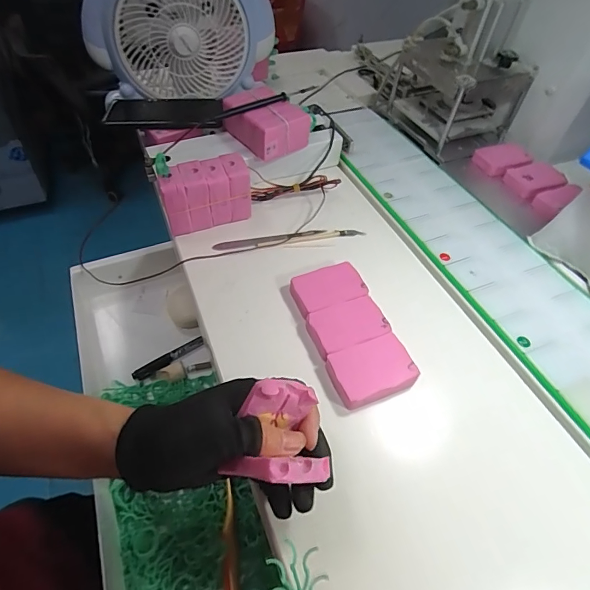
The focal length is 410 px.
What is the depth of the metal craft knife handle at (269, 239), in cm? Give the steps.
Edge pixels: (212, 247), (326, 231)
Real size ≈ 13.5 cm
Apparent size = √((326 − 212)² + (247 − 231)²) = 115 px
Distance from the camera = focal length × real size / apparent size = 410 × 13.5 / 115 = 48.1 cm
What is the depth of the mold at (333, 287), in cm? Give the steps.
Edge pixels: (294, 300), (359, 274)
Real size ≈ 7.3 cm
Apparent size = √((359 − 294)² + (300 − 274)²) = 70 px
Distance from the camera = focal length × real size / apparent size = 410 × 7.3 / 70 = 42.8 cm
